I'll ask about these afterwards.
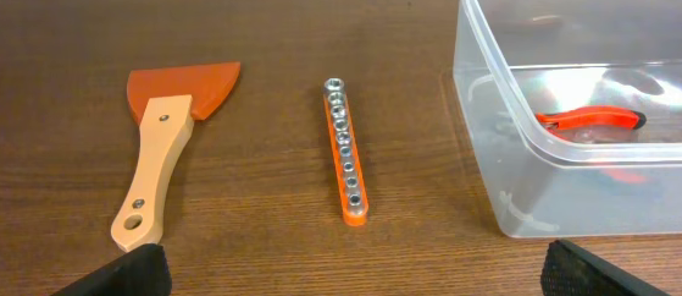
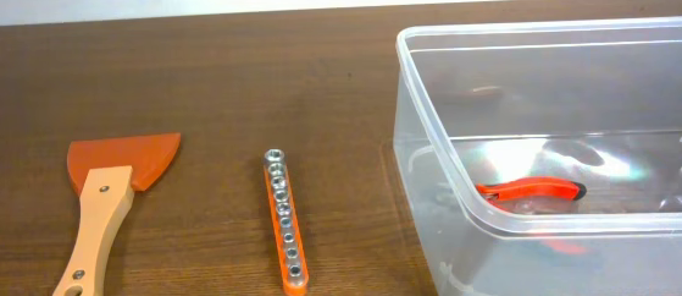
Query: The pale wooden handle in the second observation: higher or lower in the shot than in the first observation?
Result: lower
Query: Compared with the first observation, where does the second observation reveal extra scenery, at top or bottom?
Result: top
